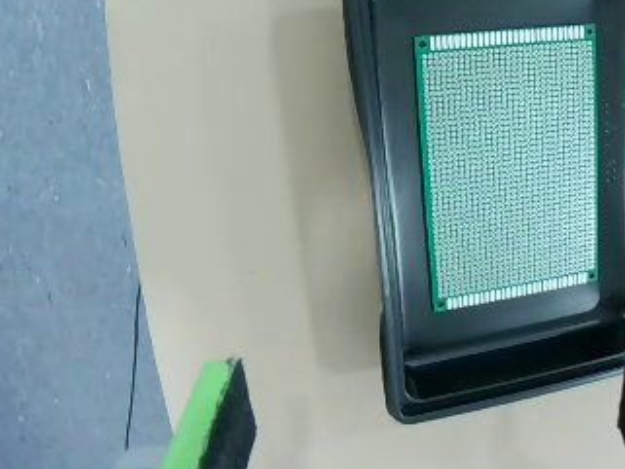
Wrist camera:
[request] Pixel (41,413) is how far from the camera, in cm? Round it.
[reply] 131
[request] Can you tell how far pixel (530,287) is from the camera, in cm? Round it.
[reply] 30
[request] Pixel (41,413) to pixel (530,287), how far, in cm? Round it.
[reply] 124
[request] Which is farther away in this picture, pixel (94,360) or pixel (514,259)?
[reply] pixel (94,360)
